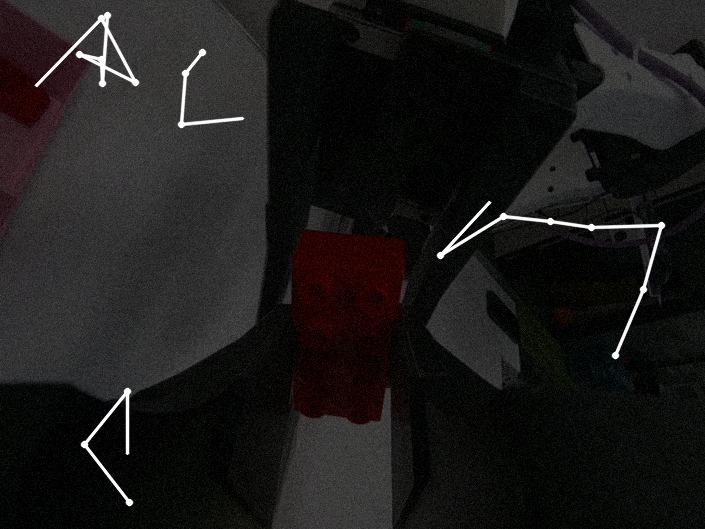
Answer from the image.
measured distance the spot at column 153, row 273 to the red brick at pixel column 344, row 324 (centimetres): 33.6
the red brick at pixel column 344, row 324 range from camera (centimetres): 12.9
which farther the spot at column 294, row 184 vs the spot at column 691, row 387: spot at column 691, row 387
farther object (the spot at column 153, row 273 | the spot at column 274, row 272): spot at column 153, row 273
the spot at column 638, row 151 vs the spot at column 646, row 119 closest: spot at column 646, row 119
